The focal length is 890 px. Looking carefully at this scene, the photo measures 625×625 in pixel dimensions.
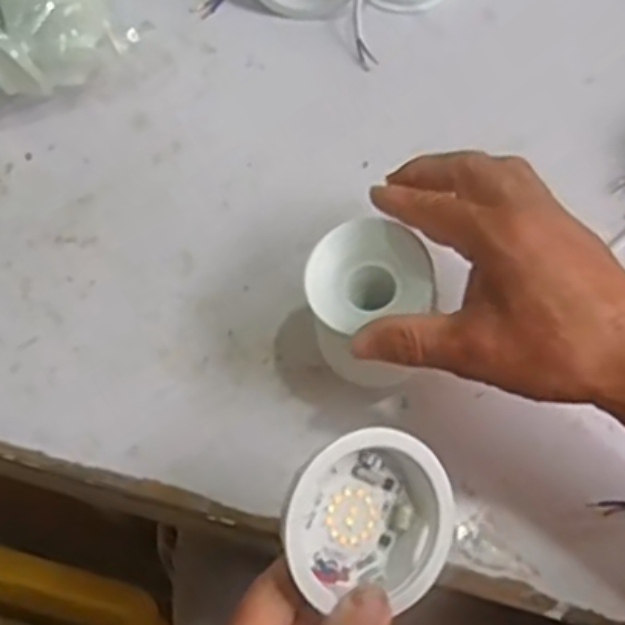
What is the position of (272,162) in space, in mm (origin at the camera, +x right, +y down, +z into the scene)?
(-23, -85, 505)

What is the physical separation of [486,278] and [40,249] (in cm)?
24.9

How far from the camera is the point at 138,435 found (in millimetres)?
437

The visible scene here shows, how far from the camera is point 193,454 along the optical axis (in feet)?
1.425

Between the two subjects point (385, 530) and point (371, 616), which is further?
point (385, 530)

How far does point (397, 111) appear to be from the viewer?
524 millimetres

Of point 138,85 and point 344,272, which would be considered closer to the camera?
point 344,272

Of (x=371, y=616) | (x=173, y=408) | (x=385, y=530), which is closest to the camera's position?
(x=371, y=616)

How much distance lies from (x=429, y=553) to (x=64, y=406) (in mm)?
199

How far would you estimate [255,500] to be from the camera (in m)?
0.423

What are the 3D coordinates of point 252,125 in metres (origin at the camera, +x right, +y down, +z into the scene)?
(-0.035, -0.108, 0.514)

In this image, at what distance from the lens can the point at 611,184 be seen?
500 mm

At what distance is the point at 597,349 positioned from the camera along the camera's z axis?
0.327 metres

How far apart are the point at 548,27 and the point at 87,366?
34.6cm

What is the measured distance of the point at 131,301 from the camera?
46.4cm

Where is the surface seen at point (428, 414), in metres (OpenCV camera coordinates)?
(0.058, 0.051, 0.444)

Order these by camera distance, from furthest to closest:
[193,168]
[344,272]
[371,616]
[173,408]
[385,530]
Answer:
[193,168] → [173,408] → [344,272] → [385,530] → [371,616]

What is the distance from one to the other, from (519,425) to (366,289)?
10.5 cm

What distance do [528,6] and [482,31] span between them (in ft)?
0.119

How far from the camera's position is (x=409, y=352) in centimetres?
36.4

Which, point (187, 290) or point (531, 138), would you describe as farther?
point (531, 138)

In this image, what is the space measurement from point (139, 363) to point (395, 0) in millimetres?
274

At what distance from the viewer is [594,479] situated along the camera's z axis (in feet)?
1.412
